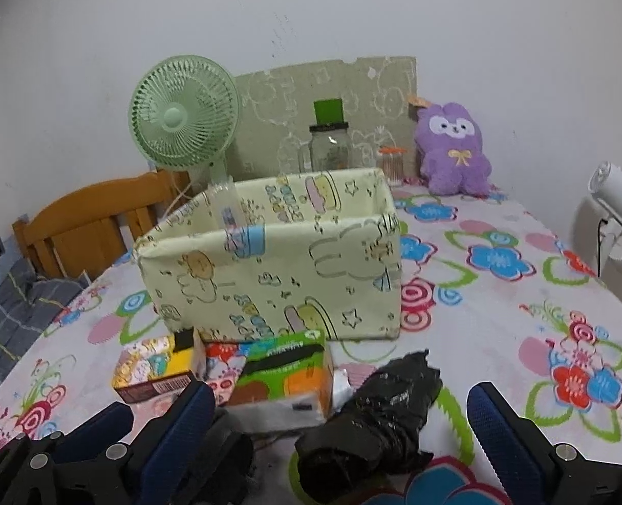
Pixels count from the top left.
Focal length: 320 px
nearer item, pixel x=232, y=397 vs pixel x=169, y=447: pixel x=169, y=447
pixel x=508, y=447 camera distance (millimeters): 65
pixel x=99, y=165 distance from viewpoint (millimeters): 759
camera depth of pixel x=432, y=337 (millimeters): 218
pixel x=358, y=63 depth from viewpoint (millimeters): 583
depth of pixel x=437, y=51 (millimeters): 536
